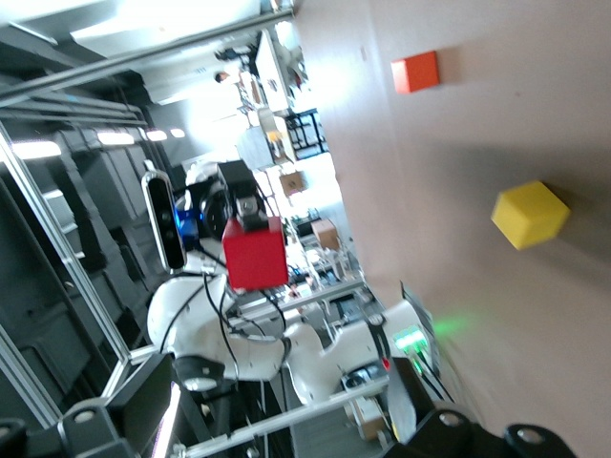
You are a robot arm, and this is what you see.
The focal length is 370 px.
estimated depth of point 540,256: 46.1 cm.
further back: point 106,66 or point 368,110: Point 106,66.
camera-to-point 500,71 distance: 42.7 cm.
depth of point 419,280: 95.6 cm.
point 161,301 distance to camera: 74.6 cm.
estimated depth of point 473,42: 45.8 cm.
